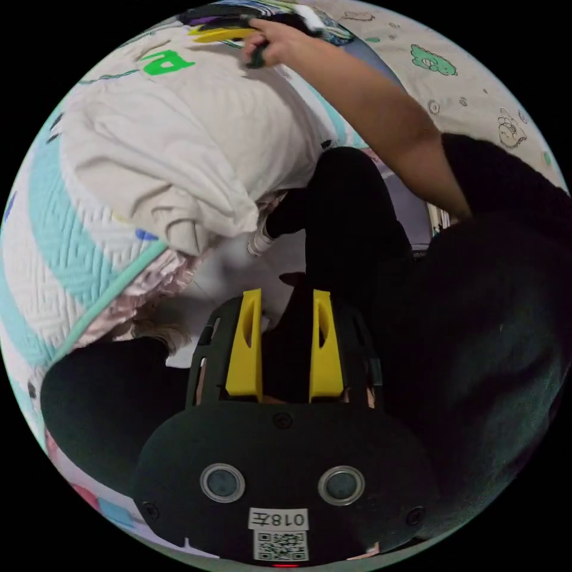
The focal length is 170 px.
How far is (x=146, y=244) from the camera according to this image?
18.4cm
